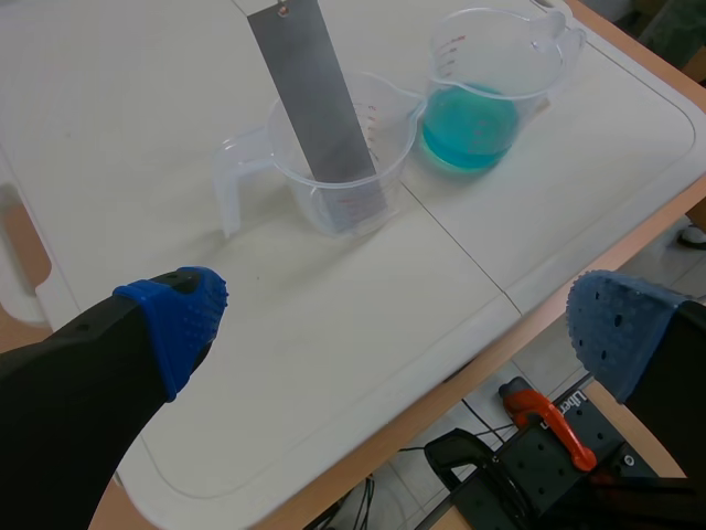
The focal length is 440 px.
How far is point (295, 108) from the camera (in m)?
0.280
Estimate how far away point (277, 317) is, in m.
0.305
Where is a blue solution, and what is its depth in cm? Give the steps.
Position in the image: (469, 129)
Opposite edges: (425, 118), (512, 142)
Span in the image = sqrt((512 - 425)**2 + (142 - 118)**2) = 90 px
Actual span ~ 7.0 cm
Distance = focal length * actual span / span in the image = 440 * 7.0 / 90 = 34.2 cm
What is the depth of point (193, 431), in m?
0.271
